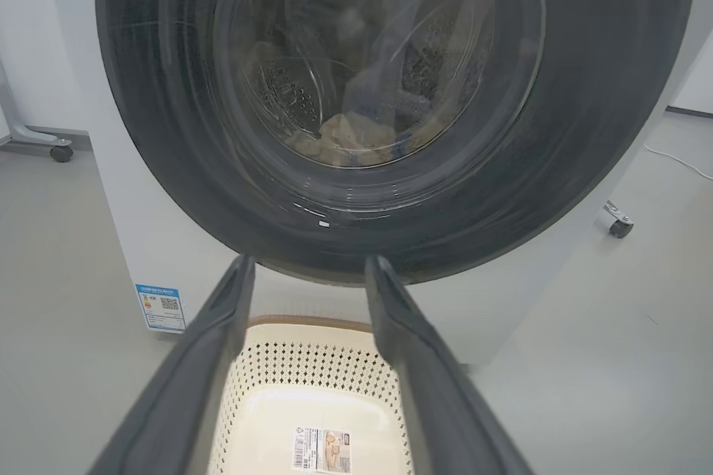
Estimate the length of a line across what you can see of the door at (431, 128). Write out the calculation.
True size ≈ 46.5 cm
Opposite edges: (125, 128), (641, 128)
Size in the image = 641 − 125 = 516 px
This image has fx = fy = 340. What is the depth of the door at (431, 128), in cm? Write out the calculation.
Distance = focal length × true size / size in the image = 340 × 46.5 / 516 = 30.6 cm
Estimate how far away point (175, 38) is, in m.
0.311
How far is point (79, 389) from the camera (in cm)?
53.2
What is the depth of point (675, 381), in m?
0.615
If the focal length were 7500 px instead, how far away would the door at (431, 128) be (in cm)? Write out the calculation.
Distance = focal length × true size / size in the image = 7500 × 46.5 / 516 = 675.9 cm
